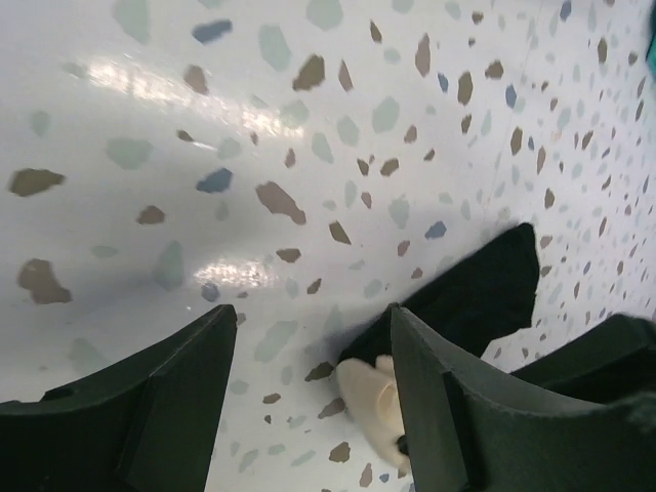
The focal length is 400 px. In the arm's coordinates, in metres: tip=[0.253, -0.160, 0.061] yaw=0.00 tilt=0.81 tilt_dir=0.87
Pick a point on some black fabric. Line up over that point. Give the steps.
Black fabric: pixel (482, 301)
Spot straight below the gripper: (254, 277)
Gap right in the picture: about 0.181 m
Gap up in the picture: about -0.054 m
Picture right, in the arm's axes = (cos(yaw), sin(yaw)) = (cos(0.00), sin(0.00)) = (1.000, 0.000)
Picture up, in the arm's axes = (-sin(yaw), cos(yaw)) = (0.000, 1.000)
Move = gap right * picture right + gap up * picture up = 0.181 * (1.000, 0.000) + (-0.054) * (0.000, 1.000) = (0.181, -0.054) m
Goal = tip + move = (0.253, -0.160) + (0.181, -0.054) = (0.434, -0.214) m
Distance to move = sqrt(0.181^2 + (-0.054)^2) = 0.189 m
Lined up to begin with (within 0.02 m)? 0.189 >= 0.02, so no
